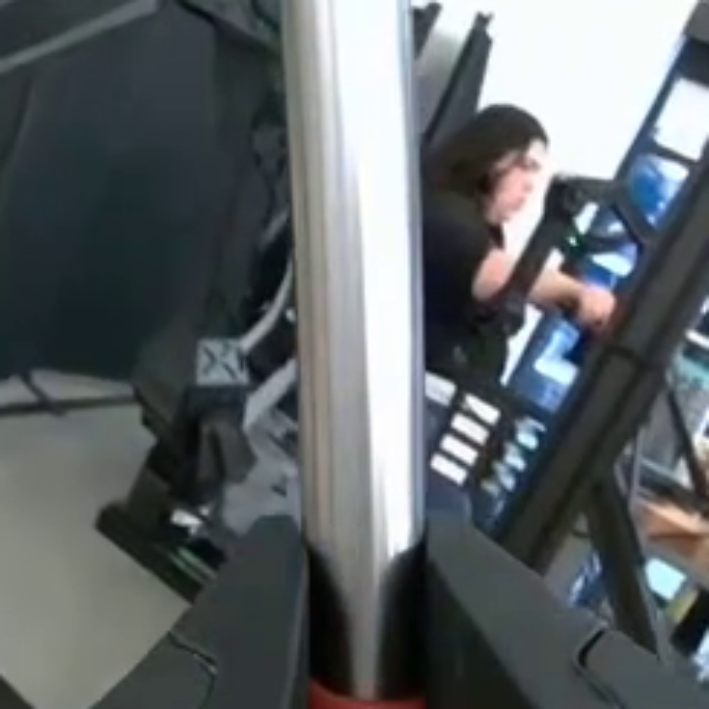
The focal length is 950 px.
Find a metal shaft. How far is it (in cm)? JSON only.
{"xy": [354, 175], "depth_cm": 9.1}
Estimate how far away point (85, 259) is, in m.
2.992
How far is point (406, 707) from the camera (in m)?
0.095
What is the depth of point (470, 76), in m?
3.466
